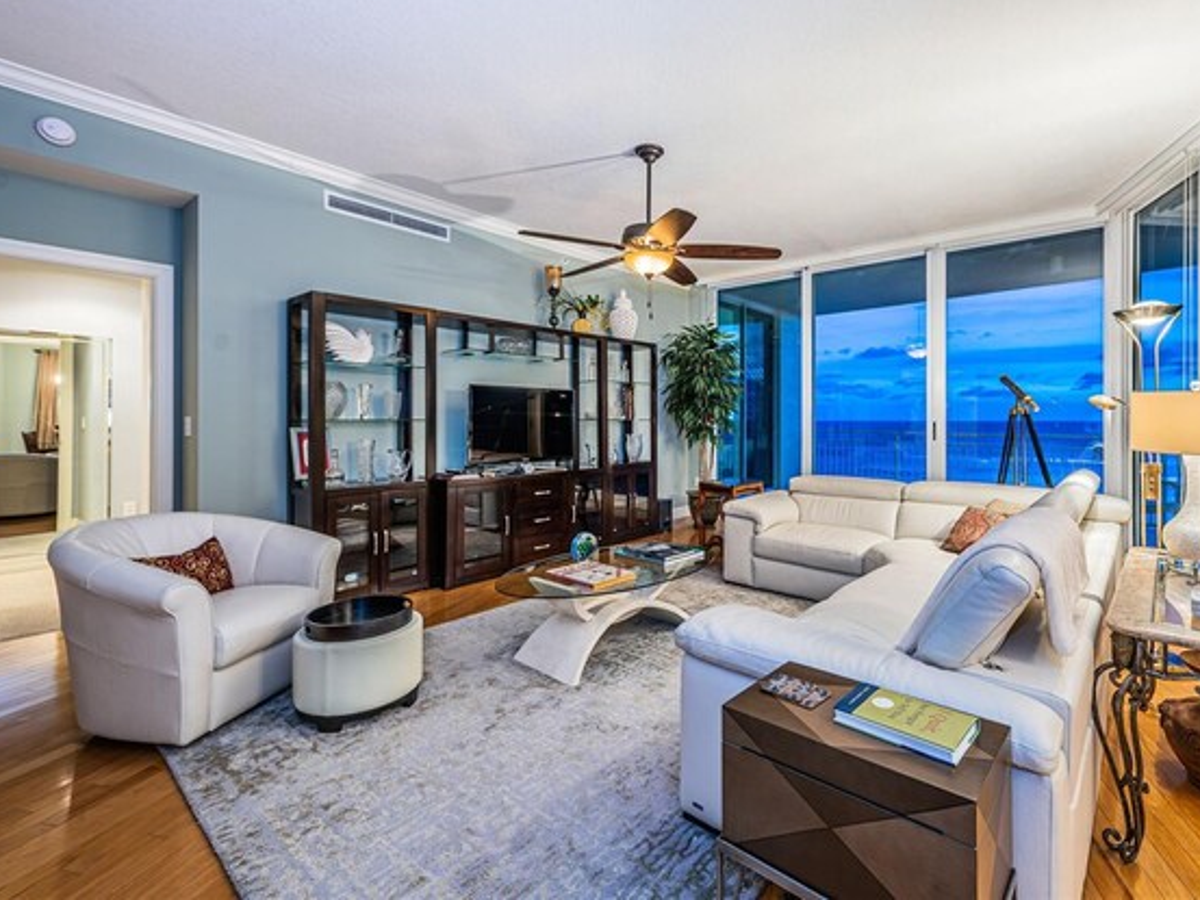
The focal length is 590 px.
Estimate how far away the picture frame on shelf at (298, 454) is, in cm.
366.8
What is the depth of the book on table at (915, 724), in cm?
118.2
